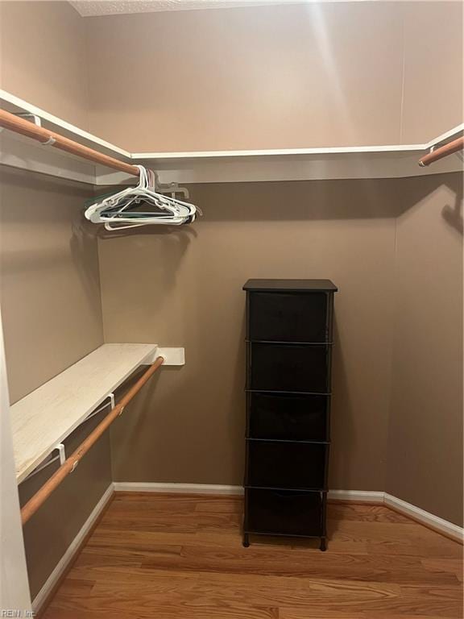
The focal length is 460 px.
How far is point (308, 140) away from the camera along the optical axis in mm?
2131

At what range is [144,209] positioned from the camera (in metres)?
2.20

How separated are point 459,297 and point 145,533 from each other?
1792mm

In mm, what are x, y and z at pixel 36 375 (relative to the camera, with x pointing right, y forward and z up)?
(-737, 1721, -248)

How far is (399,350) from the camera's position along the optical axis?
2223 mm

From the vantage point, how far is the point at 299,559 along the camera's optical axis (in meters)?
2.02

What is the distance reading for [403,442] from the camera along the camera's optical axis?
2.26m

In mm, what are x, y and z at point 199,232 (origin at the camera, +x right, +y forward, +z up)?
(-162, 2264, 382)

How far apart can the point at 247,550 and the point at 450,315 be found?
1.38m

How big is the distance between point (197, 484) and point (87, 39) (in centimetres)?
230

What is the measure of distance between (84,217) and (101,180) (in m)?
0.24

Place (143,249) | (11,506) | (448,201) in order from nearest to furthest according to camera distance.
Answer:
(11,506)
(448,201)
(143,249)

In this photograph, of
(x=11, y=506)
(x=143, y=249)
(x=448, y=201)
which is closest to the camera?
(x=11, y=506)

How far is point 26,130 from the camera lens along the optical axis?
110 centimetres

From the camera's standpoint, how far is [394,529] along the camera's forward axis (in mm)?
2195

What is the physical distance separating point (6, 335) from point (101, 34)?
4.94ft

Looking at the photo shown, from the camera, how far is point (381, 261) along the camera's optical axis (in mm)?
2203

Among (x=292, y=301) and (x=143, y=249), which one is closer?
(x=292, y=301)

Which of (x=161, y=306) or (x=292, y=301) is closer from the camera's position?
(x=292, y=301)

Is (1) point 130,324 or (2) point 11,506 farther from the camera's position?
(1) point 130,324

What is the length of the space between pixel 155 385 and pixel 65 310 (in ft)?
2.23

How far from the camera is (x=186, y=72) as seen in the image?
214 cm

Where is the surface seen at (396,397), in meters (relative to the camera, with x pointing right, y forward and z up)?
(0.82, 2.27, -0.44)
